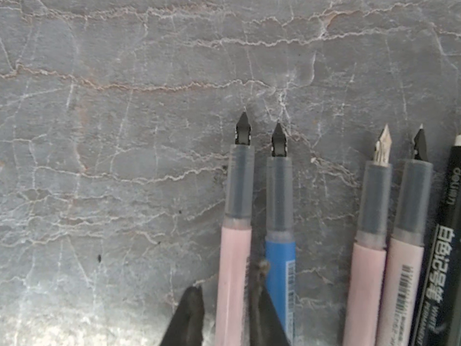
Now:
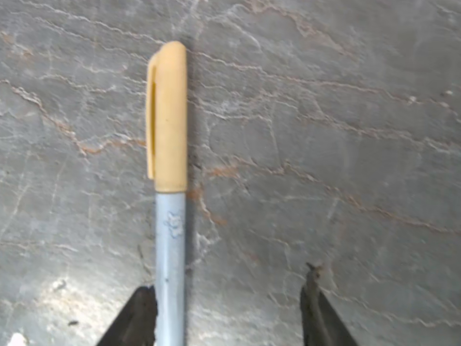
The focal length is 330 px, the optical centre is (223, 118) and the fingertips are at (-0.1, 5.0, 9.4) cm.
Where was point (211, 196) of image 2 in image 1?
out of view
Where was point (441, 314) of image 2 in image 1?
[188, 165]
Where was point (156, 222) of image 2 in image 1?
out of view
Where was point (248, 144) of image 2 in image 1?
out of view
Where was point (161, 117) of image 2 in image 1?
out of view
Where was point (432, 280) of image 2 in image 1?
[174, 137]
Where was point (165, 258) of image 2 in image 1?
out of view
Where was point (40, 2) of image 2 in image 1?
out of view
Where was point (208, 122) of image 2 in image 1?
out of view
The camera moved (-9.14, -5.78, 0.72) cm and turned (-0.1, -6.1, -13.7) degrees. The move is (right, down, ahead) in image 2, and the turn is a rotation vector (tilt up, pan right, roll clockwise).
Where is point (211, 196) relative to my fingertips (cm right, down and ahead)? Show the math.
Same point in image 1: out of view, so can't triangulate
Estimated depth ~ 14.0 cm
Right of the camera ~ -0.5 cm
Down from the camera ~ 3.1 cm
From the fingertips = (right, down, depth) - fingertips = (-0.5, 3.1, 14.0) - (-0.1, 5.0, 9.4) = (-0.4, -1.9, 4.6) cm
If I closed now, would that point be between the fingertips? no
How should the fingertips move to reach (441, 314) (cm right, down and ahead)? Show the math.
Same point in image 1: (188, 165)
Lens distortion: small
With the camera's turn undone = (188, 165) rotated by (0.1, 6.1, 13.7) degrees = (213, 159)
Disparity in x = 213 - 441 = -228 px
Pixels from centre = 213 - 223 = -10 px
Depth = (focal length * move right - pixels from centre * move ahead) / disparity = (330 * (-9.14) - (-10) * 0.72) / (-228) = (-3016.2 - (-7.2)) / (-228) = -3009 / (-228) = 13.2 cm
Right of the camera ~ 8.7 cm
Down from the camera ~ 7.3 cm
From the fingertips = (right, down, depth) - fingertips = (8.7, 7.3, 13.2) - (-0.1, 5.0, 9.4) = (8.8, 2.3, 3.8) cm
If I closed now, would that point be between the fingertips? no
